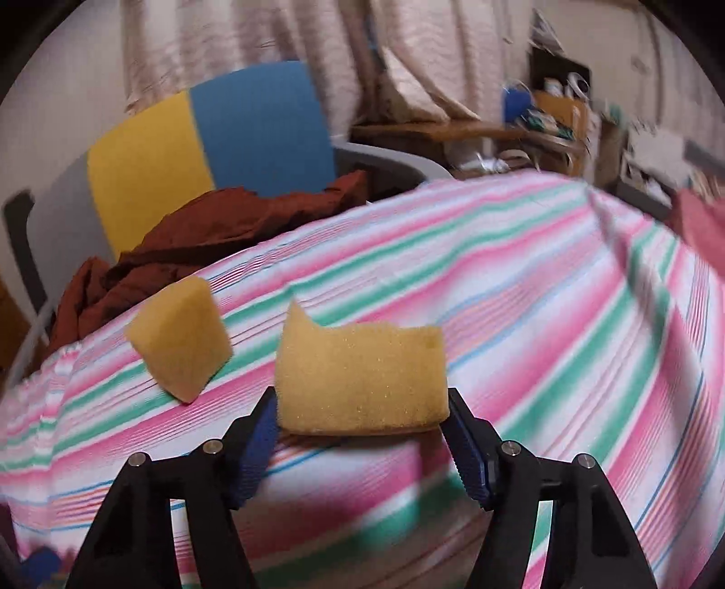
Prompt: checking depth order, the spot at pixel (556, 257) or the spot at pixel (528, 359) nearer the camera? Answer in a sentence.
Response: The spot at pixel (528, 359) is closer.

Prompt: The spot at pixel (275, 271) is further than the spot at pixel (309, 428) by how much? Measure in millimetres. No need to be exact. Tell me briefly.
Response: 144mm more distance.

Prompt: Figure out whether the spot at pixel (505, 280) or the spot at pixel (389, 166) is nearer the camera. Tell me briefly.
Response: Looks like the spot at pixel (505, 280).

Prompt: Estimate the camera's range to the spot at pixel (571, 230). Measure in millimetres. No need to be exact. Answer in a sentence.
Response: It's 232mm away.

